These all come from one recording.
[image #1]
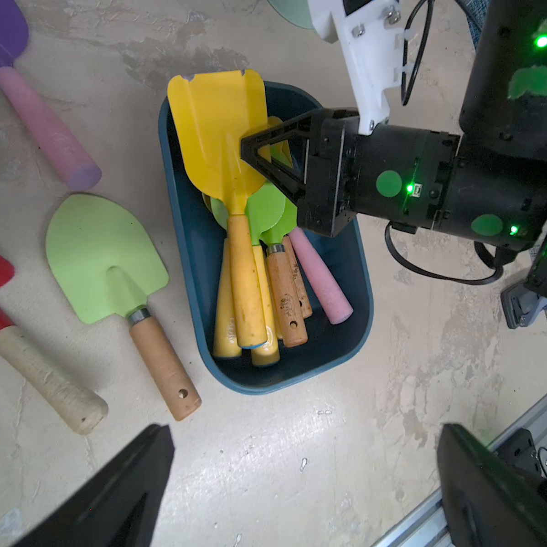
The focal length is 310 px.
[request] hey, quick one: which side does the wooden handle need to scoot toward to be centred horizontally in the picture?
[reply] right
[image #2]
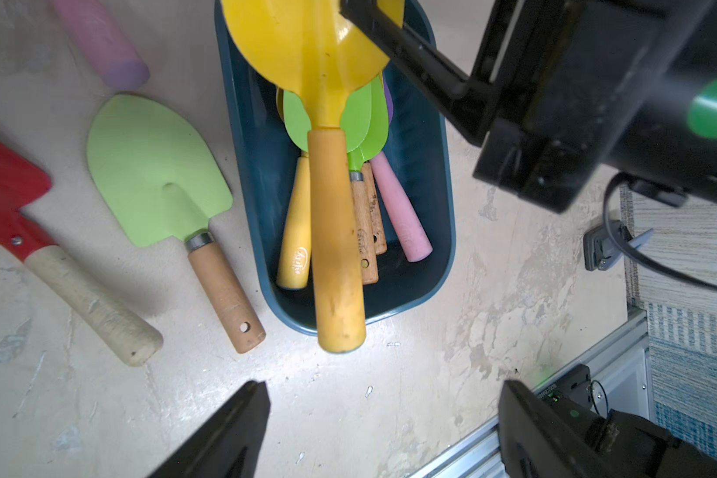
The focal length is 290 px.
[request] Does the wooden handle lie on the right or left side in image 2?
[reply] left
